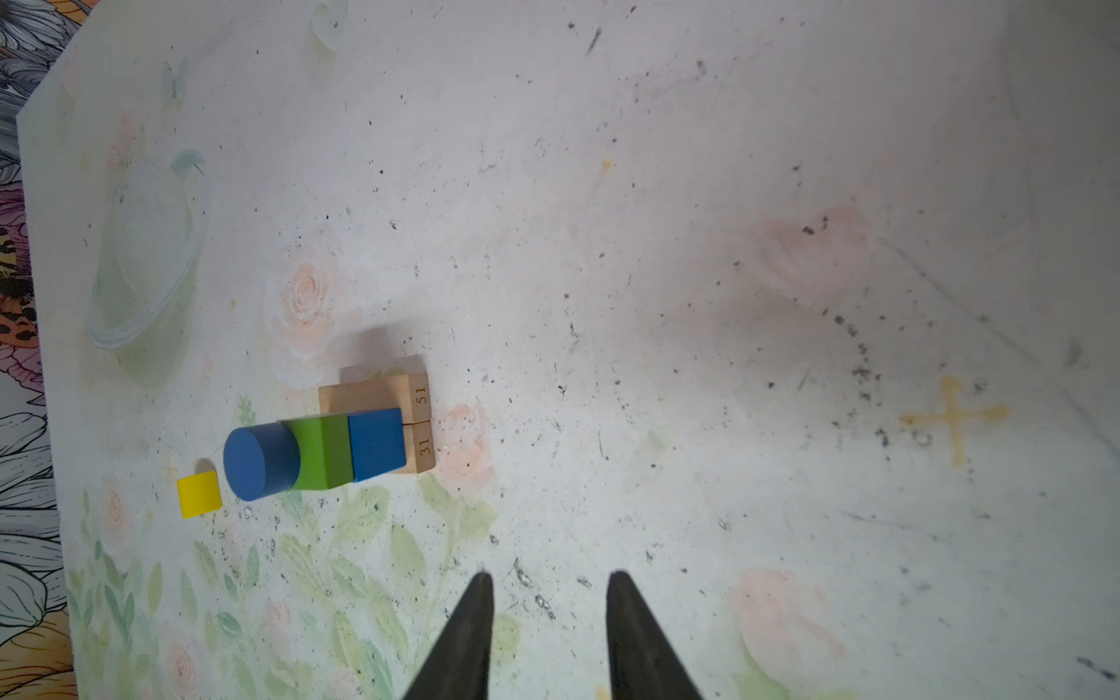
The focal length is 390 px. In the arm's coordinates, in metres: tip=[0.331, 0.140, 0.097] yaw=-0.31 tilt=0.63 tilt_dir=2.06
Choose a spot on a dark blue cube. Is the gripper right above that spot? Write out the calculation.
Dark blue cube: at (375, 442)
Where the gripper would land: (636, 485)
Gap right in the picture ≈ -0.122 m
Gap up in the picture ≈ 0.012 m
Picture right, in the arm's axes = (cos(yaw), sin(yaw)) = (cos(-0.31), sin(-0.31)) = (0.952, -0.305)
Picture up, in the arm's axes = (-sin(yaw), cos(yaw)) = (0.305, 0.952)
Move = gap right · picture right + gap up · picture up = -0.122 · (0.952, -0.305) + 0.012 · (0.305, 0.952) = (-0.112, 0.049) m
Target = tip + move = (0.331, 0.140) + (-0.112, 0.049) = (0.219, 0.189) m
Distance to move = √((-0.112)² + 0.049²) = 0.122 m
Lined up (within 0.02 m)? 0.122 ≥ 0.02, so no
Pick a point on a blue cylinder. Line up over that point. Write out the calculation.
Blue cylinder: at (257, 461)
Where the gripper would land: (636, 485)
Gap right in the picture ≈ -0.140 m
Gap up in the picture ≈ 0.012 m
Picture right, in the arm's axes = (cos(yaw), sin(yaw)) = (cos(-0.31), sin(-0.31)) = (0.952, -0.305)
Picture up, in the arm's axes = (-sin(yaw), cos(yaw)) = (0.305, 0.952)
Move = gap right · picture right + gap up · picture up = -0.140 · (0.952, -0.305) + 0.012 · (0.305, 0.952) = (-0.130, 0.054) m
Target = tip + move = (0.331, 0.140) + (-0.130, 0.054) = (0.201, 0.194) m
Distance to move = √((-0.130)² + 0.054²) = 0.141 m
Lined up to begin with (within 0.02 m)? 0.141 ≥ 0.02, so no
